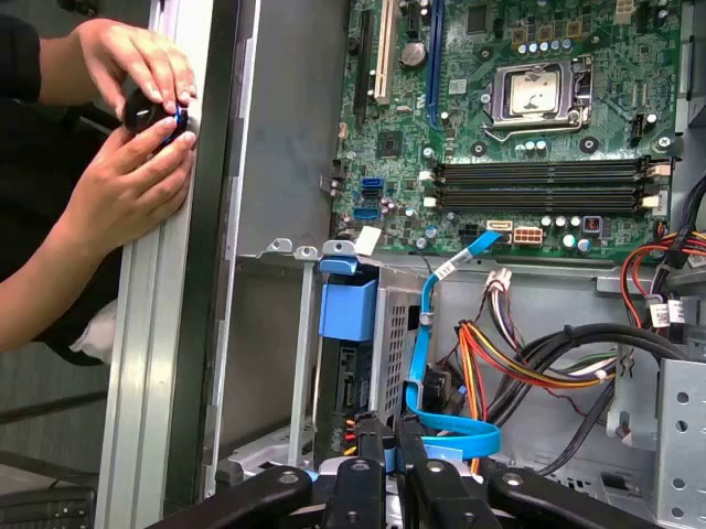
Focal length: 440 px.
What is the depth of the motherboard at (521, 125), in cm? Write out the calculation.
Actual span ≈ 24.6 cm
Edge pixels: (341, 117), (673, 132)
Span in the image = sqrt((673 - 341)^2 + (132 - 117)^2) = 332 px
Distance from the camera = focal length * actual span / span in the image = 440 * 24.6 / 332 = 32.6 cm
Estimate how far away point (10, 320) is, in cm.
50.7
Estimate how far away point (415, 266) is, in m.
0.35
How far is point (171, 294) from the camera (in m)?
0.47
